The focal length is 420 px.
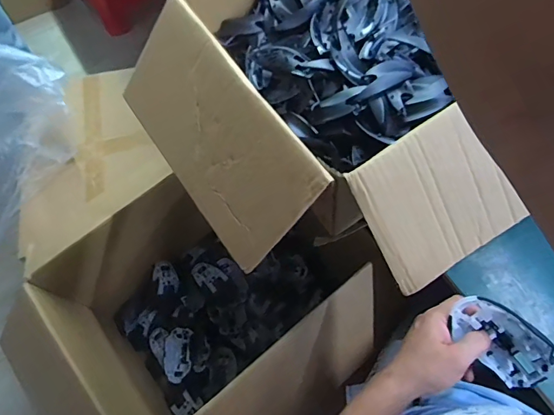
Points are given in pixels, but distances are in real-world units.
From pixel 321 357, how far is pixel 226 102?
0.442 meters

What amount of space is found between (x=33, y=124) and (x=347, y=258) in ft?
2.642

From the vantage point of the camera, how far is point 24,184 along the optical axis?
3.160 ft

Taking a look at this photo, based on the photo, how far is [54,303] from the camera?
72.7 cm

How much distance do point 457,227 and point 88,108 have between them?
3.082 ft

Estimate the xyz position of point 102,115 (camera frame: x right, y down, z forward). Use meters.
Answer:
(-0.438, -0.232, 1.070)

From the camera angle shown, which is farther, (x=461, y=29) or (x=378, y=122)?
(x=378, y=122)

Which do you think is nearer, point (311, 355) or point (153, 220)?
point (311, 355)

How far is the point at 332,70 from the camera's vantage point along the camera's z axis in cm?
56.4

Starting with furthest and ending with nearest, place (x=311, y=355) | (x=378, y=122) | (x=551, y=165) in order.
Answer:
(x=311, y=355) > (x=378, y=122) > (x=551, y=165)

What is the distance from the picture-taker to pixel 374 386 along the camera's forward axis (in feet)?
1.523

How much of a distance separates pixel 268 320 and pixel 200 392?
8.31 inches

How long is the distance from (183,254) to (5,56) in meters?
0.607

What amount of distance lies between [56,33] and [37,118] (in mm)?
802

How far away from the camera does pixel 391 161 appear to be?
1.460 ft

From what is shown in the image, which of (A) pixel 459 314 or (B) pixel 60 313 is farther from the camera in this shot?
(B) pixel 60 313

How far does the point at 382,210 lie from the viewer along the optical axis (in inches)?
17.96

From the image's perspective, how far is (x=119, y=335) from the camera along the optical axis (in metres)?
0.959

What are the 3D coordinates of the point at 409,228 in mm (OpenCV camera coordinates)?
(148, 23, 473)

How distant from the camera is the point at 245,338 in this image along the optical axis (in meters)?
0.960

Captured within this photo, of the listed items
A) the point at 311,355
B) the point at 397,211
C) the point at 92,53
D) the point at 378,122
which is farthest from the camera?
the point at 92,53

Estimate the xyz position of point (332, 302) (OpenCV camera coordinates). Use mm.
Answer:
(91, 156, 691)

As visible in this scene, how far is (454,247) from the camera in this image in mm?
501
